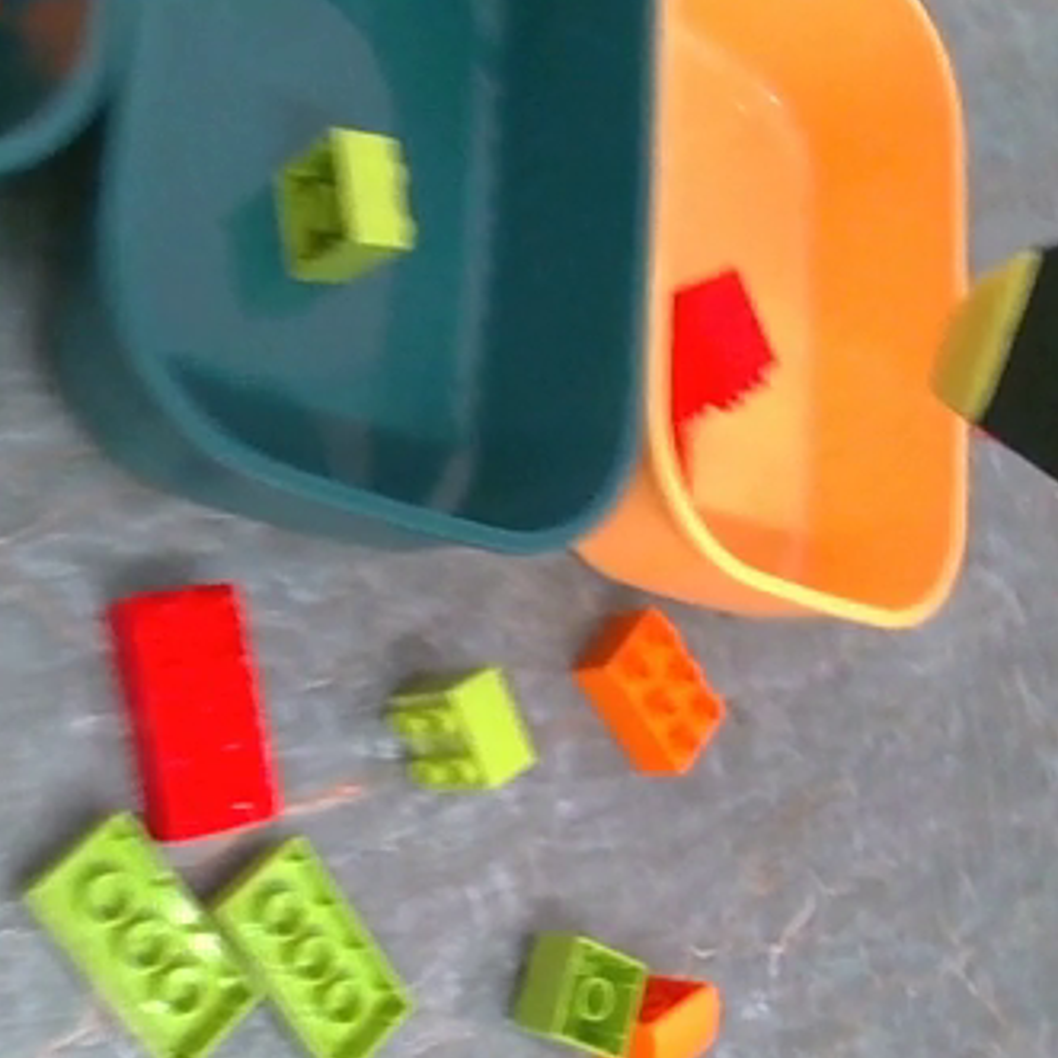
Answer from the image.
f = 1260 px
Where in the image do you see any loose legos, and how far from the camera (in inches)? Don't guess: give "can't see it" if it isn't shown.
column 196, row 711, 12.7 in
